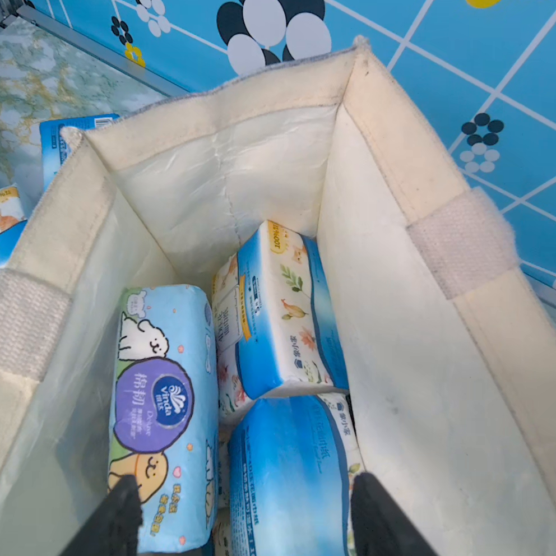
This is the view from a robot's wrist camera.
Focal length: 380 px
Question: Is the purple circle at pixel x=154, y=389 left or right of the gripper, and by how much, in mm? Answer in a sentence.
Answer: Seen from the wrist camera, the purple circle at pixel x=154, y=389 is offset from the fingertips by 41 millimetres left.

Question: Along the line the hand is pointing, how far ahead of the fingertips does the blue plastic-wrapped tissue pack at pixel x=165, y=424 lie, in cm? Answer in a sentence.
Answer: Along the gripper's pointing direction, the blue plastic-wrapped tissue pack at pixel x=165, y=424 lies ahead of the fingertips by 7 centimetres.

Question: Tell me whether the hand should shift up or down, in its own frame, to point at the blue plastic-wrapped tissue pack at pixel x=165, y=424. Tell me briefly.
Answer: Shift down.

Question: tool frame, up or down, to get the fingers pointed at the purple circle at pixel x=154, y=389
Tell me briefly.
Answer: It's down.

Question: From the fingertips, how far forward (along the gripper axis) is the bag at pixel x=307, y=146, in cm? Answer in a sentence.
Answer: The approach-axis offset between the TCP and the bag at pixel x=307, y=146 is 16 centimetres.

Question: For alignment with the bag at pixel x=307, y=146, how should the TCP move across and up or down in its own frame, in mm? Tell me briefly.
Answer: Move the gripper 39 millimetres right and 56 millimetres up.

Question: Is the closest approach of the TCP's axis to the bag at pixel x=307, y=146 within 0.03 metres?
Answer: No.

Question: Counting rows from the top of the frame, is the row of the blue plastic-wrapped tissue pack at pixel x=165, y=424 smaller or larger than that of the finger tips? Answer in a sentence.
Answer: The row number is smaller for the blue plastic-wrapped tissue pack at pixel x=165, y=424.

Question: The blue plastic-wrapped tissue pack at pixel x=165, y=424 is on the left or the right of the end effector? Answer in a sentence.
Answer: With respect to the fingers, the blue plastic-wrapped tissue pack at pixel x=165, y=424 is located on the left.

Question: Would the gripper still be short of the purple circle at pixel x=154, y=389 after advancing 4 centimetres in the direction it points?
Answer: Yes.

